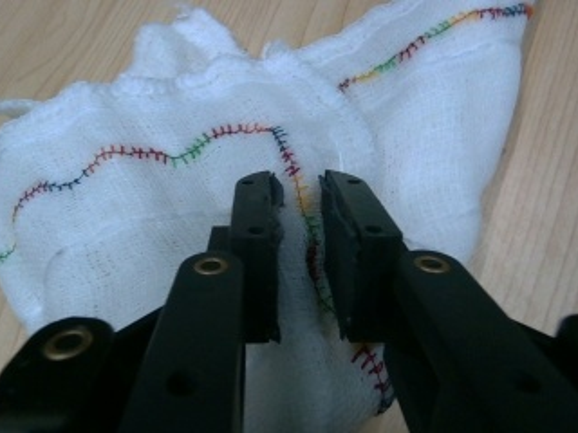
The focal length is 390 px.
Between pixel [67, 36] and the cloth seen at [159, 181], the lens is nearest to the cloth seen at [159, 181].
